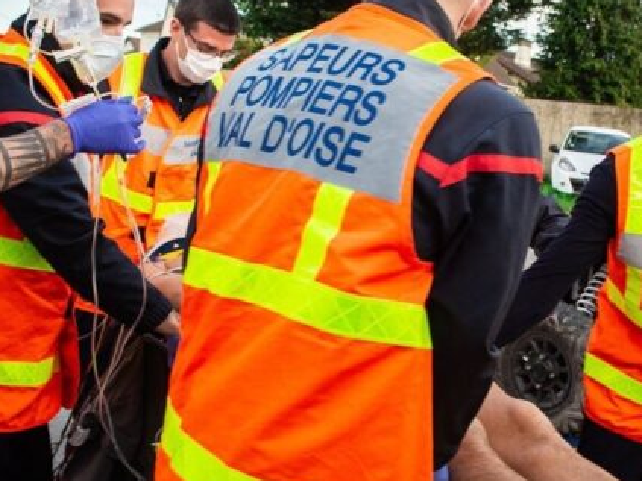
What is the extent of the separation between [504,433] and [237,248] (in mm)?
1425

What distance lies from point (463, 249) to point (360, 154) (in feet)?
0.85

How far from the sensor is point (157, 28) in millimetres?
64366

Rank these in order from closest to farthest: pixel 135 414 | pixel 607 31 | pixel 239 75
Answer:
1. pixel 239 75
2. pixel 135 414
3. pixel 607 31

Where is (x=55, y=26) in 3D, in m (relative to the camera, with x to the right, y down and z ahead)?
(-0.76, -0.62, 2.58)

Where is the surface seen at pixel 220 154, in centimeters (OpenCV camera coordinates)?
(-20, -18, 176)

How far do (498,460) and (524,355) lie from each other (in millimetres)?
2848

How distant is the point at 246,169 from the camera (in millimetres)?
1672

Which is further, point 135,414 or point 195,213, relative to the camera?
point 135,414

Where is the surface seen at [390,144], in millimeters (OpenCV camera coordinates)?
(128, -173, 1523)

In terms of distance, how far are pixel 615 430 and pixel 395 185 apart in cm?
174

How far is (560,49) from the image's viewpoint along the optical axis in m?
32.2

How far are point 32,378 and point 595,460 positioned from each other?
1868mm

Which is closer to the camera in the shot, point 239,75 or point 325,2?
point 239,75

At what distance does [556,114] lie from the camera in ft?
81.5

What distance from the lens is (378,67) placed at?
5.28ft

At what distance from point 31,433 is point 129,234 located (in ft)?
3.47

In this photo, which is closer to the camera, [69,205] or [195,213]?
[195,213]

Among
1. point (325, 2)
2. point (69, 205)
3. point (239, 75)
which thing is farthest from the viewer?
point (325, 2)

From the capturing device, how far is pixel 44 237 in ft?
8.31

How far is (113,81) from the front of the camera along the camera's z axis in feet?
13.1

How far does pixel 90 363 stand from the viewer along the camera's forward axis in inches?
122

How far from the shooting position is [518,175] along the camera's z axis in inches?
60.3
